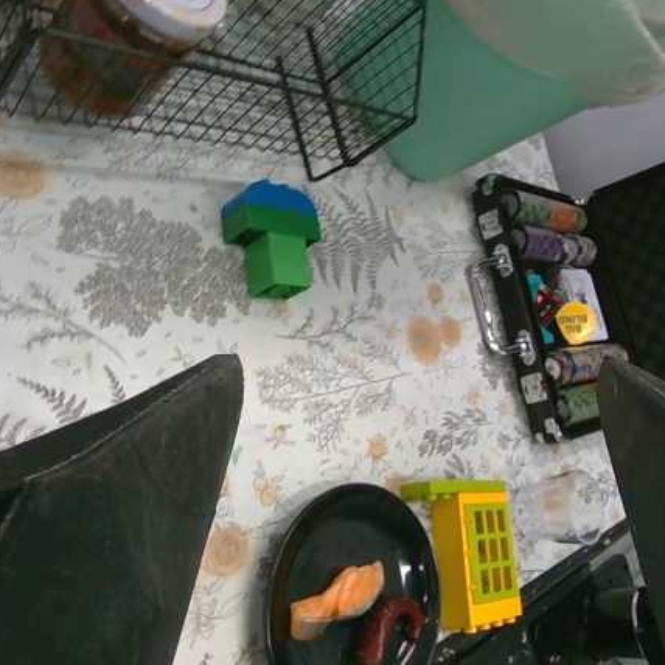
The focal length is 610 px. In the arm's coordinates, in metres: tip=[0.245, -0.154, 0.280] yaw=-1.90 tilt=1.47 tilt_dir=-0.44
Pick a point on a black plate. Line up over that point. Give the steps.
Black plate: at (356, 524)
Where the gripper would land: (43, 513)
Error right in the image ≈ 0.198 m
Error up in the image ≈ 0.022 m
Image right, in the arm's axes = (cos(yaw), sin(yaw)) = (cos(-1.90), sin(-1.90)) = (-0.323, -0.946)
Image up, in the arm's axes = (-sin(yaw), cos(yaw)) = (0.946, -0.323)
Move = error right · image right + error up · image up = 0.198 · (-0.323, -0.946) + 0.022 · (0.946, -0.323) = (-0.043, -0.194) m
Target = tip + move = (0.245, -0.154) + (-0.043, -0.194) = (0.202, -0.348) m
Distance to move = √((-0.043)² + (-0.194)²) = 0.199 m
Lined up already (within 0.02 m)? 0.199 ≥ 0.02, so no
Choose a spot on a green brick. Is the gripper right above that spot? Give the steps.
Green brick: at (277, 264)
Where the gripper would land: (43, 513)
Error right in the image ≈ 0.086 m
Error up in the image ≈ 0.173 m
Image right, in the arm's axes = (cos(yaw), sin(yaw)) = (cos(-1.90), sin(-1.90)) = (-0.323, -0.946)
Image up, in the arm's axes = (-sin(yaw), cos(yaw)) = (0.946, -0.323)
Move = error right · image right + error up · image up = 0.086 · (-0.323, -0.946) + 0.173 · (0.946, -0.323) = (0.136, -0.137) m
Target = tip + move = (0.245, -0.154) + (0.136, -0.137) = (0.381, -0.291) m
Distance to move = √(0.136² + (-0.137)²) = 0.193 m
Lined up (within 0.02 m)? 0.193 ≥ 0.02, so no
